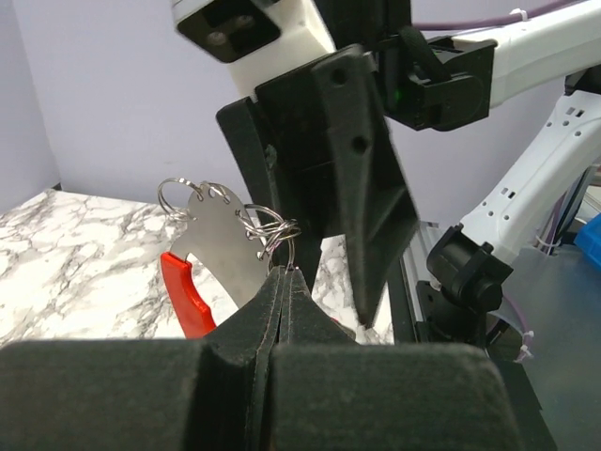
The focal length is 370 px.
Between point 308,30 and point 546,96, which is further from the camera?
point 546,96

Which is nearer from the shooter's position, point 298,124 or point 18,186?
point 298,124

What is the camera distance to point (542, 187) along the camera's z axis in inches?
15.64

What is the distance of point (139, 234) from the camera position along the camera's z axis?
0.656 metres

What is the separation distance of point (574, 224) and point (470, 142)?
286 millimetres

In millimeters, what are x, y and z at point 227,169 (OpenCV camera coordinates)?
(-155, -125, 759)

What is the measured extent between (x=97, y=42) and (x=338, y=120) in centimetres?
69.2

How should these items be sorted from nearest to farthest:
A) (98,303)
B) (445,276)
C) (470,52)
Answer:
1. (470,52)
2. (445,276)
3. (98,303)

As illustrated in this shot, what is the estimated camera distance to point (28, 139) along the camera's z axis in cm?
71.9

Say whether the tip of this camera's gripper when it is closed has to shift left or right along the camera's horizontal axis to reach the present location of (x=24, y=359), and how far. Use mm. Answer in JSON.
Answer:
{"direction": "left", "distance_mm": 19}

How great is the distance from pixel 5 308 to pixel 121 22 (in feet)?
1.646

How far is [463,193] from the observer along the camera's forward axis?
0.737 metres

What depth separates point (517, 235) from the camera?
413 mm

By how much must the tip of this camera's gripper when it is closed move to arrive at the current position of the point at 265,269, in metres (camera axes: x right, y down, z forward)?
(-0.010, -0.002, 0.010)

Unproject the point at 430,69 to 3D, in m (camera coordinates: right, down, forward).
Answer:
(0.089, -0.112, 0.255)

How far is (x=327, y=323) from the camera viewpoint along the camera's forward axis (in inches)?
3.51

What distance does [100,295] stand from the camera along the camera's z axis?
0.516 meters

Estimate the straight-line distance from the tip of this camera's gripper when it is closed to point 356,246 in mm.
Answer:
35

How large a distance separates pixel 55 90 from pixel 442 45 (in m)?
0.743

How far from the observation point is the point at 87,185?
0.818 metres

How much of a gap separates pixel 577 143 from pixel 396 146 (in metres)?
0.349

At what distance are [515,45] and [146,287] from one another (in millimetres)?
523

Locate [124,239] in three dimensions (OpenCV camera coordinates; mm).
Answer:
(-312, 16, 640)

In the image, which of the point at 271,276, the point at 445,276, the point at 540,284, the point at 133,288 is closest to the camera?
the point at 271,276

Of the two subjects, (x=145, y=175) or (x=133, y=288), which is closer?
(x=133, y=288)

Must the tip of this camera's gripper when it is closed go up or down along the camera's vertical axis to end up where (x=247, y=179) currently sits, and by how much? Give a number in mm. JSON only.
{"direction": "up", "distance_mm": 46}

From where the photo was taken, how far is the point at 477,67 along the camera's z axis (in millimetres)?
270
